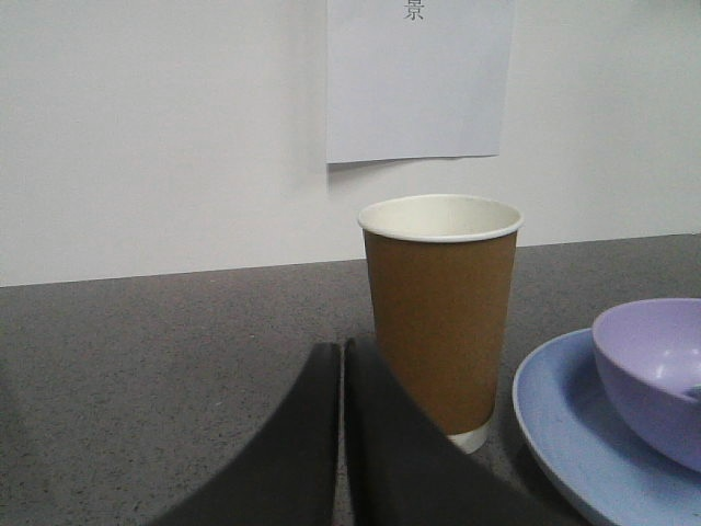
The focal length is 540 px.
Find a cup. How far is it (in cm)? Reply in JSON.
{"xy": [441, 319], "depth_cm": 26.5}
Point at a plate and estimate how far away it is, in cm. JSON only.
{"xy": [549, 416], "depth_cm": 29.8}
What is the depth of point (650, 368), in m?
0.331
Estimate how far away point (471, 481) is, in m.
0.067
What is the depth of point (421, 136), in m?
0.602
